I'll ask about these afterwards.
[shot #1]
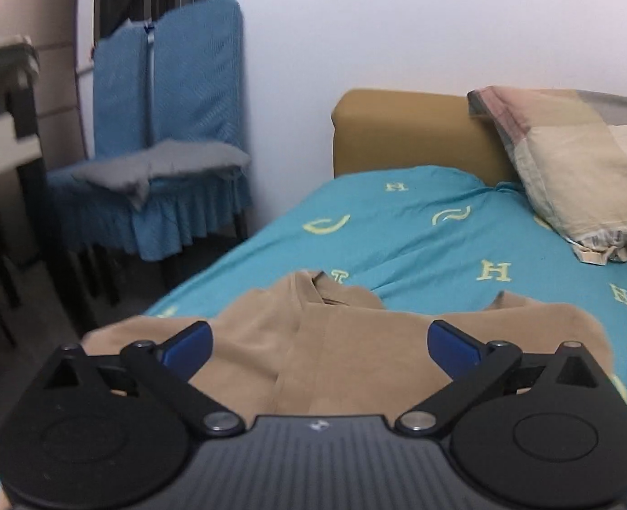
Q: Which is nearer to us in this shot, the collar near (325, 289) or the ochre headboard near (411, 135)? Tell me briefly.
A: The closer one is the collar.
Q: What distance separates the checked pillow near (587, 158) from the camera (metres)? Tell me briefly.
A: Estimated at 0.414 m.
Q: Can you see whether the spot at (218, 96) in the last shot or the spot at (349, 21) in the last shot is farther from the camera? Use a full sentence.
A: The more distant is the spot at (218, 96) in the last shot.
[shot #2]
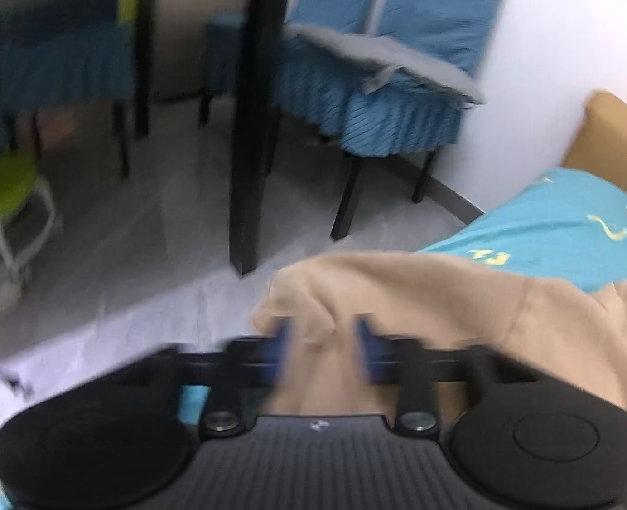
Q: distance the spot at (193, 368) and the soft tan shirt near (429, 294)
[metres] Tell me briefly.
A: That's roughly 0.109 m.
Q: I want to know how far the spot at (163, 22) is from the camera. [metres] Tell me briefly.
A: Roughly 0.954 m from the viewpoint.
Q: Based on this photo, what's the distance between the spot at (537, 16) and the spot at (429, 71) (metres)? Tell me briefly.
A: It's about 0.432 m.
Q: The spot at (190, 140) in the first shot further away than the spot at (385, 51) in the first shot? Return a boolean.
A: True
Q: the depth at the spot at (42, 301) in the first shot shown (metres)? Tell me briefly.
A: Approximately 0.995 m.
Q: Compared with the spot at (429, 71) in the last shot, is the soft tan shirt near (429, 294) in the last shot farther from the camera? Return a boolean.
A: False
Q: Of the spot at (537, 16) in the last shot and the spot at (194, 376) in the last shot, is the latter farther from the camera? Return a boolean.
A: False
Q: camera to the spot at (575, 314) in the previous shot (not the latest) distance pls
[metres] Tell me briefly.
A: I'd say 0.204 m.
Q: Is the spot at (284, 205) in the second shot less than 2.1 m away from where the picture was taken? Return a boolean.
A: True
